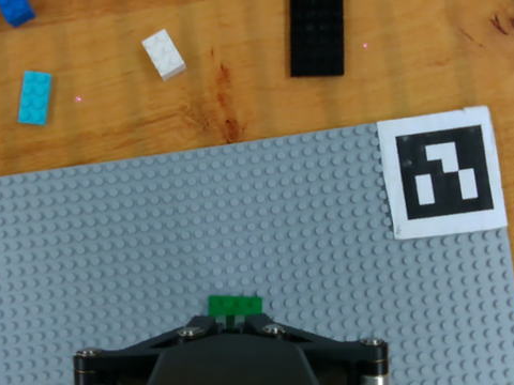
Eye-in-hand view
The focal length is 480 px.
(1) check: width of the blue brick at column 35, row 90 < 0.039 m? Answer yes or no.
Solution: Yes
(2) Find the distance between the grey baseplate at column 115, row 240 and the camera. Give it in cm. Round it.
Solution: Approximately 29 cm
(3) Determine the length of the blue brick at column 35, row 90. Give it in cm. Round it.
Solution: Approximately 3 cm
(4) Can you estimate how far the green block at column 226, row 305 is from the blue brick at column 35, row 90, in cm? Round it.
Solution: Approximately 17 cm
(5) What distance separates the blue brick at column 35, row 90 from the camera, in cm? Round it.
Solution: Approximately 29 cm
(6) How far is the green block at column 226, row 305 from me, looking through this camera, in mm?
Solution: Approximately 278 mm
